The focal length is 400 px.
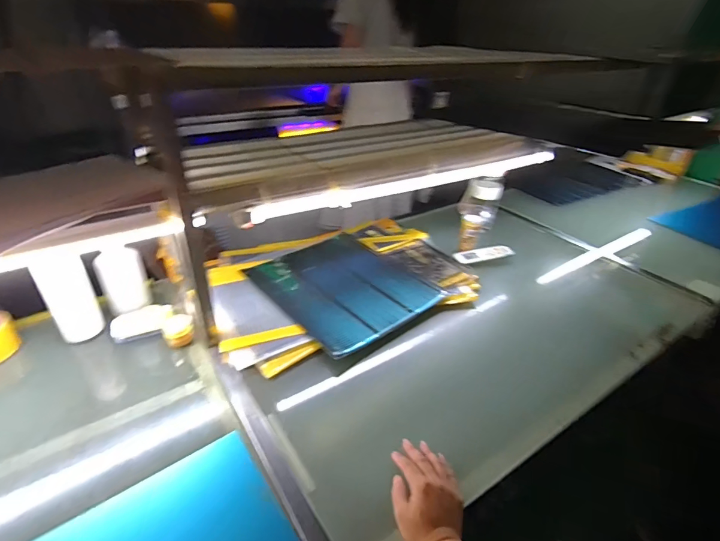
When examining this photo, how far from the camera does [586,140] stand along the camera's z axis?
1.561 m

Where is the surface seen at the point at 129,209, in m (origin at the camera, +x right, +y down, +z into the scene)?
(-0.376, -0.099, 0.658)

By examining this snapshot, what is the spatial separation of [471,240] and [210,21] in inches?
60.70

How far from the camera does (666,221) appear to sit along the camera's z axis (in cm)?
151.4

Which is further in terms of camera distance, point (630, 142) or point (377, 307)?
point (630, 142)

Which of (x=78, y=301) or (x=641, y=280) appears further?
(x=641, y=280)

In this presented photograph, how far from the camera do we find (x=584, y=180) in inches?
72.93

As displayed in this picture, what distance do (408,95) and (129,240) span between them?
1.658 meters

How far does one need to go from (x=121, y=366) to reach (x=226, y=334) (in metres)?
0.245

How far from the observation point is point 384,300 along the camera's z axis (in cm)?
94.2

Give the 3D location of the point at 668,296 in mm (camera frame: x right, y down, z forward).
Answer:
(931, 79, 1218)

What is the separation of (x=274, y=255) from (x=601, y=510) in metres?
1.308

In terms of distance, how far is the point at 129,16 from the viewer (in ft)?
5.422

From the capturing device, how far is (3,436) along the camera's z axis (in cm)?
71.8

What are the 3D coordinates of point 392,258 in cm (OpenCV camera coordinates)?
(8.8, -3.2, 111.3)

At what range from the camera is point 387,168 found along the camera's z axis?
34.06 inches

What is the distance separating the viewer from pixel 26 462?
600 millimetres

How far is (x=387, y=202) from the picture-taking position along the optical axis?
91.65 inches

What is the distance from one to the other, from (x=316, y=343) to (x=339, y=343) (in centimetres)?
4.7

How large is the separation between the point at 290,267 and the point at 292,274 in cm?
3.3

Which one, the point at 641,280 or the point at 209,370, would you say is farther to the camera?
the point at 641,280

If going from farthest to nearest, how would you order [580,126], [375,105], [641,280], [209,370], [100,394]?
[375,105], [580,126], [641,280], [100,394], [209,370]

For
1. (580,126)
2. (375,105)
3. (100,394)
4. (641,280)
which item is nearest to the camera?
(100,394)
